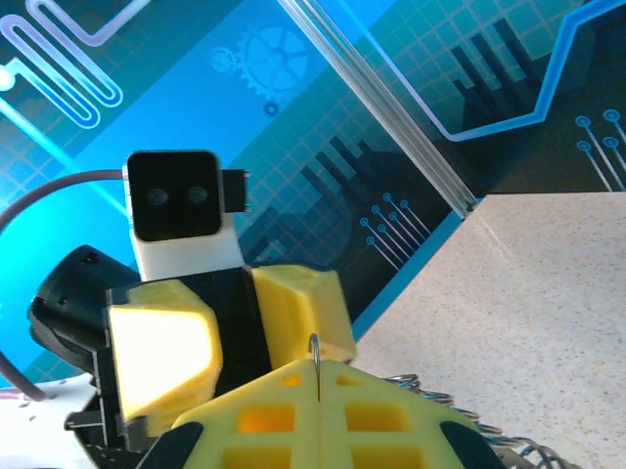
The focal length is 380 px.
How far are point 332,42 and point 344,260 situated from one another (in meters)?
0.431

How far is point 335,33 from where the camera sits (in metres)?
0.732

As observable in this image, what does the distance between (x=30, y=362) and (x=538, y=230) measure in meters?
0.883

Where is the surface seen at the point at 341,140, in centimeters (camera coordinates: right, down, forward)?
(5.6, -20.0, 78.1)

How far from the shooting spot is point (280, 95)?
2.429 ft

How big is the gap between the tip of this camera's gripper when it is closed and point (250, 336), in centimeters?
9.3

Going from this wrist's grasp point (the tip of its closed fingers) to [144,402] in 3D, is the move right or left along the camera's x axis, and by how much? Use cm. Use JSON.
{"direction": "left", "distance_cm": 4.7}

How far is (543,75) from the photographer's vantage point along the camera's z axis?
19.25 inches

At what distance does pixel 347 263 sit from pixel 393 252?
0.108 meters

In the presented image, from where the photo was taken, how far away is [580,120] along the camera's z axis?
49.8 centimetres

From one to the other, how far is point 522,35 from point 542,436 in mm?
459

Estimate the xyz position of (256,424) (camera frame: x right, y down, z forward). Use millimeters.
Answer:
(-11, 35, 71)

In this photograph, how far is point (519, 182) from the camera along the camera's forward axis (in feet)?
2.241

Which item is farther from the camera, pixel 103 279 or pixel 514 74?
pixel 514 74

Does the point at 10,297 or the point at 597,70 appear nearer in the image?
the point at 597,70

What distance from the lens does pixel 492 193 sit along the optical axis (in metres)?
0.775

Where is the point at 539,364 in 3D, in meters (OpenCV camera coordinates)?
(0.258, 0.145, 0.434)

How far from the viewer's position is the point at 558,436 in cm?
36.7

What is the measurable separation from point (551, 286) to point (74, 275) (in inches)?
21.00

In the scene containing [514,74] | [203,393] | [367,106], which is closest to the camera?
[203,393]

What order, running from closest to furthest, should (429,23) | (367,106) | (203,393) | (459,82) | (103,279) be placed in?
(203,393)
(103,279)
(429,23)
(459,82)
(367,106)

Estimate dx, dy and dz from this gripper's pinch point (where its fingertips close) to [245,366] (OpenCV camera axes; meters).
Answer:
(-0.033, 0.024, 0.082)

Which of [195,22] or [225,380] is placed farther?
[195,22]

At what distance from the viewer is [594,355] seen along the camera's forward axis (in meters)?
0.398

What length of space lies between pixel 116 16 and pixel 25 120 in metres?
0.234

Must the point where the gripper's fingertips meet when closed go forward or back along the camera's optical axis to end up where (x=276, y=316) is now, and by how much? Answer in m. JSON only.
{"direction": "forward", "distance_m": 0.058}

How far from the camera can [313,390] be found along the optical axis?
2.93 inches
